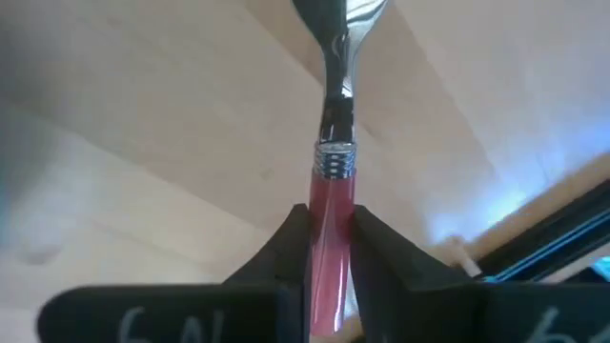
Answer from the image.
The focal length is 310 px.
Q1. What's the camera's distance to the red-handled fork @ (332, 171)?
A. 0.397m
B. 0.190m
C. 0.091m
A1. C

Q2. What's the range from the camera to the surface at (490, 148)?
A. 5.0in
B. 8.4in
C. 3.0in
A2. B

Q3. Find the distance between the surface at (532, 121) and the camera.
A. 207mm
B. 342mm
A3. A

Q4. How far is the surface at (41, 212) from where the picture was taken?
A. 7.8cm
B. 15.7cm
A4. B

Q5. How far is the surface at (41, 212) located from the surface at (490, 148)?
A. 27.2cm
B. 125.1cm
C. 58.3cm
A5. A

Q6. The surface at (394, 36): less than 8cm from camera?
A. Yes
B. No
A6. B

